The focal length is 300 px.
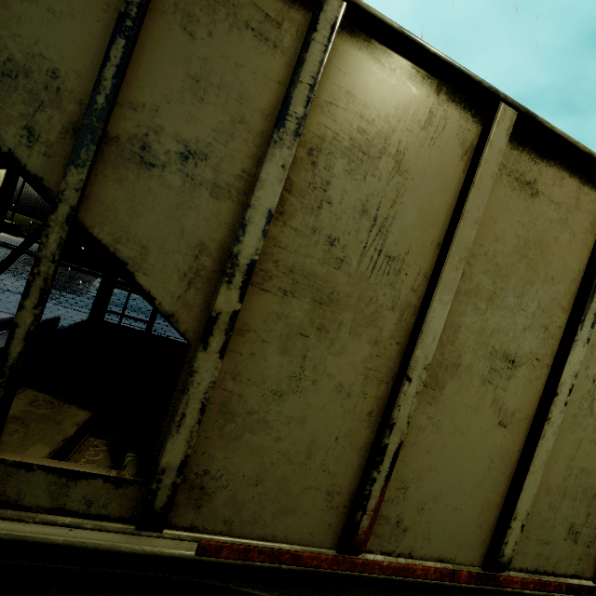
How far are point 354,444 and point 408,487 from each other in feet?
1.66

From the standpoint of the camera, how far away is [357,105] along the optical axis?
1610 millimetres

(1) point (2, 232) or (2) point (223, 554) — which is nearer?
(2) point (223, 554)

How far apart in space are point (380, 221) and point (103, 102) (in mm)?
1439

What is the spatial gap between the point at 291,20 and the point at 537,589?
13.3ft

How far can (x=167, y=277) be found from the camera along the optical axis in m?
1.46

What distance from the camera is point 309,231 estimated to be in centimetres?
161

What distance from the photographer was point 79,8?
1291 mm

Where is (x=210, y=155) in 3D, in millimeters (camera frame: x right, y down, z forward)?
(-427, -701, 1462)

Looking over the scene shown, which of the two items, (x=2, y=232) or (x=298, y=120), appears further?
(x=2, y=232)

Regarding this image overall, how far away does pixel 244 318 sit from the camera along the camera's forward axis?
5.14 ft

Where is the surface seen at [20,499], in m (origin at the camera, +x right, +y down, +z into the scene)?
(-1.30, 0.94, 1.39)

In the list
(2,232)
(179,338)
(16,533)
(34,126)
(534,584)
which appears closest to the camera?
(34,126)

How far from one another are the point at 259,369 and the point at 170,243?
784mm

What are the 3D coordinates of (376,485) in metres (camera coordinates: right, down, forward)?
(0.46, 1.10, 1.74)

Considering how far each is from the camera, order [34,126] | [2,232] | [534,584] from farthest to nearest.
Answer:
1. [2,232]
2. [534,584]
3. [34,126]

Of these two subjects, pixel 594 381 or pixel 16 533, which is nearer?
pixel 16 533

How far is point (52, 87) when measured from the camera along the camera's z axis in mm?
1292

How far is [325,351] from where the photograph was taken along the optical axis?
1.69 m

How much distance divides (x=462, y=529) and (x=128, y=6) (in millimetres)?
3469

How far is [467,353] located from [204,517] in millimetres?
1823

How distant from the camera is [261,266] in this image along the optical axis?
5.13ft

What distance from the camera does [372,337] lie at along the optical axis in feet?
5.74
